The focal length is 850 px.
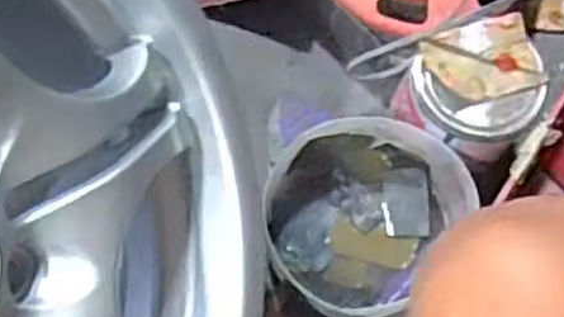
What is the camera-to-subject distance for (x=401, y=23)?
709mm

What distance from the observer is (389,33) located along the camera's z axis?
0.711 meters

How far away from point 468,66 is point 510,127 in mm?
56

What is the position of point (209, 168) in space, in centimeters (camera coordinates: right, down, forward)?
(-4.9, 0.6, 57.3)

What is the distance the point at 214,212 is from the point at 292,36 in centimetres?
25.5

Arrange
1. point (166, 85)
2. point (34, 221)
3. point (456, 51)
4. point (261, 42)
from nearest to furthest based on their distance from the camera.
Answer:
point (34, 221)
point (166, 85)
point (456, 51)
point (261, 42)

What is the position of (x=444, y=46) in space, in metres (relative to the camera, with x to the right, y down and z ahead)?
(0.125, -0.086, 0.656)

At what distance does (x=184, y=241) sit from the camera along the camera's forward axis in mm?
581

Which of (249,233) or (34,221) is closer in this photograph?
(34,221)

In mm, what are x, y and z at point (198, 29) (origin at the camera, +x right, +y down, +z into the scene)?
(-54, -83, 548)

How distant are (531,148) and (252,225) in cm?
20.3

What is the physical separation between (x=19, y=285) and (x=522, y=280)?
11.84 inches

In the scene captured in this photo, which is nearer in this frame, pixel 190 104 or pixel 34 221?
pixel 34 221

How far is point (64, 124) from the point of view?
474 mm

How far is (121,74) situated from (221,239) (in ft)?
0.441

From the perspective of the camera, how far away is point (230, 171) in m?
0.570

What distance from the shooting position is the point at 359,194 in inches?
27.84

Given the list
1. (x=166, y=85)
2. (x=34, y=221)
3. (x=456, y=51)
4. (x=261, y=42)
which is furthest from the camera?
(x=261, y=42)

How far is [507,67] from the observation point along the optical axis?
0.656 metres

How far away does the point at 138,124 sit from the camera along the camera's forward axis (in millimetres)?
562

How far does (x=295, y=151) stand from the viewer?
0.698 meters

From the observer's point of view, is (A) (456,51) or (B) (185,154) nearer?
(B) (185,154)

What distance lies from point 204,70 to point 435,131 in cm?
20.4
